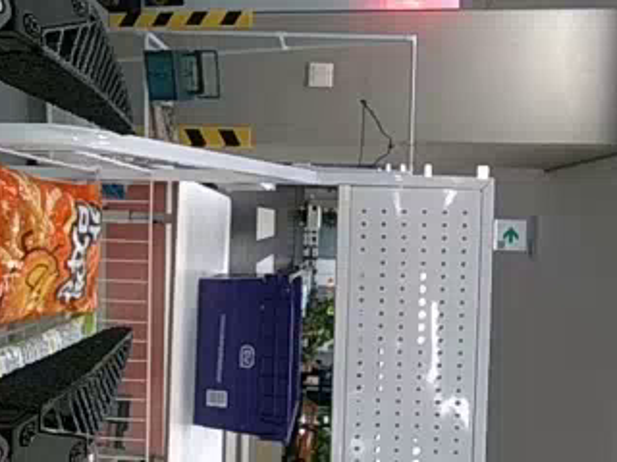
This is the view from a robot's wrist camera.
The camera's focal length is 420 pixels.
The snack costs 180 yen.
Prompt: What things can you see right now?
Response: I can see an orange snack bag, a dark blue crate, a white perforated panel, wire racks and a sign with a green arrow.

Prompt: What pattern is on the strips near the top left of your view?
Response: Black and yellow stripes

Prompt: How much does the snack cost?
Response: 180 yen

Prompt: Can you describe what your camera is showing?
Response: It is a sideways view of an indoor space with shelving, an orange snack bag between my black gripper fingers, and a dark blue crate on a white surface.

Prompt: What's the distance to the spot at column 490, row 162 from the camera position?
Response: Roughly 2.7 metres.

